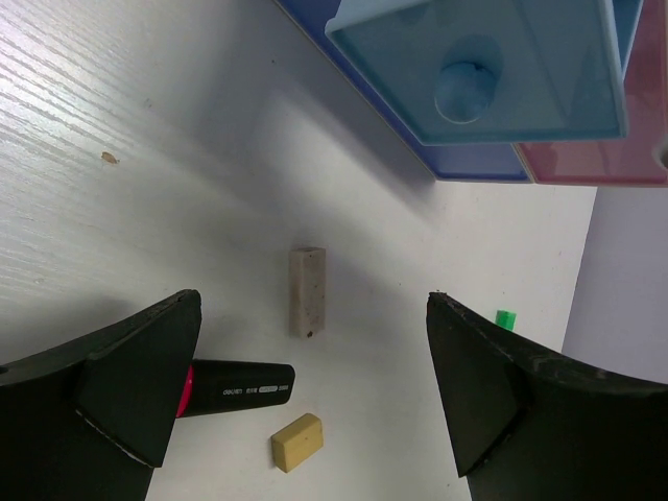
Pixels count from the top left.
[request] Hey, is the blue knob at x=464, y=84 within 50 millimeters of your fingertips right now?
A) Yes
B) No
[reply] B) No
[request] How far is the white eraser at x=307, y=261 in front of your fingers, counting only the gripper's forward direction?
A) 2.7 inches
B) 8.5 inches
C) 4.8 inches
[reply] A) 2.7 inches
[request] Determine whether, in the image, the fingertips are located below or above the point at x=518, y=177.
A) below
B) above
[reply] A) below
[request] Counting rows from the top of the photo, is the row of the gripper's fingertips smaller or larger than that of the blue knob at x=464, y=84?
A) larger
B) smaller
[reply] A) larger
